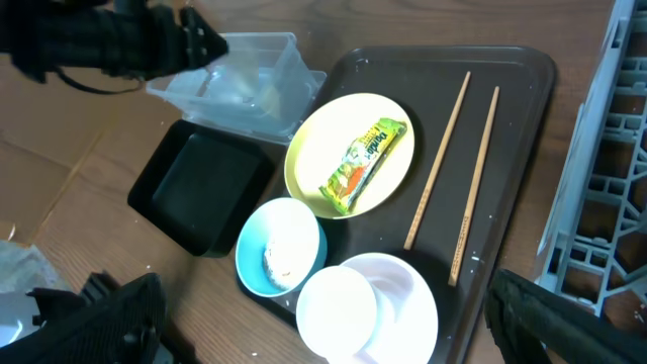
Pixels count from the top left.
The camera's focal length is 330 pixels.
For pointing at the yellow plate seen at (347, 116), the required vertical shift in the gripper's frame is down.
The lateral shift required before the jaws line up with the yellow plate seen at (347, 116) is 1.4 inches right.
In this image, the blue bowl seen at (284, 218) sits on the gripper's left.
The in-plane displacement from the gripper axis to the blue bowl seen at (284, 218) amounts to 1.9 inches left and 6.0 inches down.
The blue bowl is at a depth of 16.9 inches.
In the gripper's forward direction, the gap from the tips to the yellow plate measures 15.6 inches.
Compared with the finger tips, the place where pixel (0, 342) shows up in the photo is lower.
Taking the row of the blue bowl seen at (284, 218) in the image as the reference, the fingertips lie below it.
